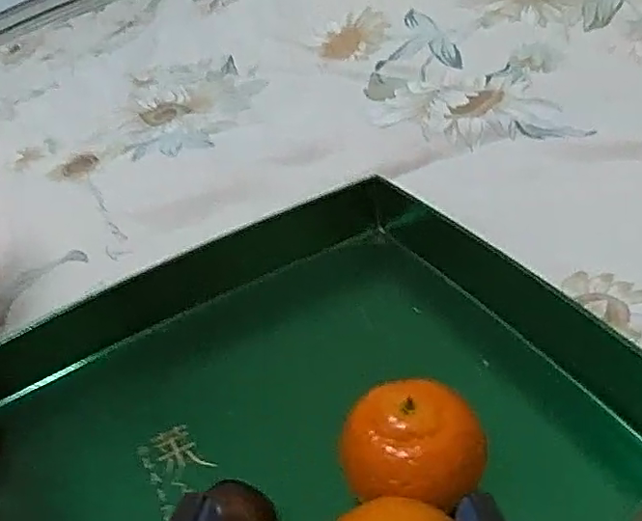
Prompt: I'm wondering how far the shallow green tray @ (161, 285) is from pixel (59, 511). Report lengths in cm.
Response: 12.0 cm

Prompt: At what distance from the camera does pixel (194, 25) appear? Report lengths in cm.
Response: 78.4 cm

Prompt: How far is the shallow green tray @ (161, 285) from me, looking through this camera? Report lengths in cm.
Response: 28.2 cm

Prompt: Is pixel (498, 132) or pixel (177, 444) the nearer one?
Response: pixel (177, 444)

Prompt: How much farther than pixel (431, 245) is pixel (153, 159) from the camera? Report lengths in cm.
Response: 16.3 cm

